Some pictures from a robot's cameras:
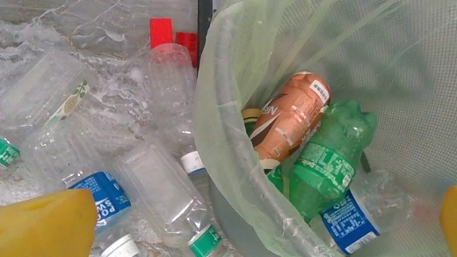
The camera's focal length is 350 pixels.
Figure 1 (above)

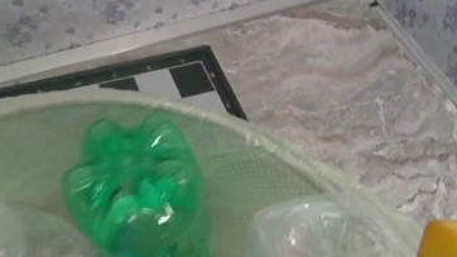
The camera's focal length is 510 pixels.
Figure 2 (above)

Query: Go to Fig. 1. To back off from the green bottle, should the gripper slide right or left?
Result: Left.
